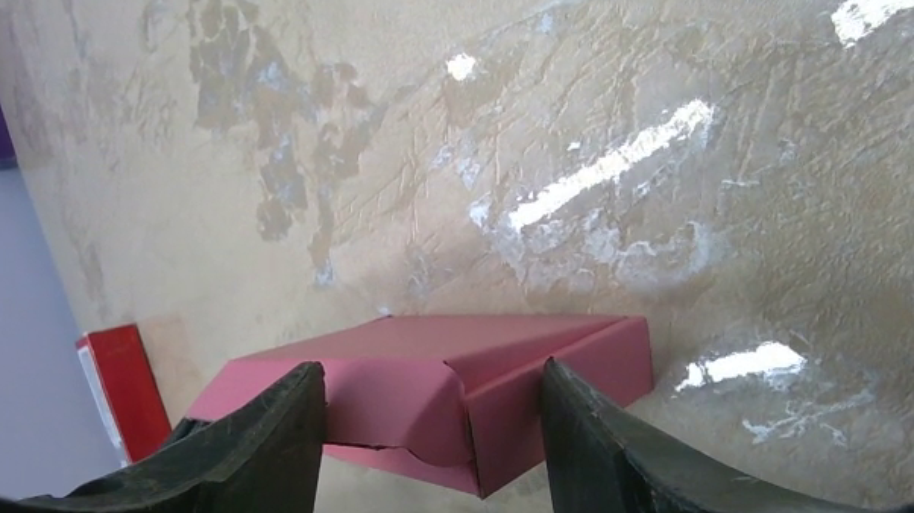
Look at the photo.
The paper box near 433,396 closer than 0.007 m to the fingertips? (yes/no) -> no
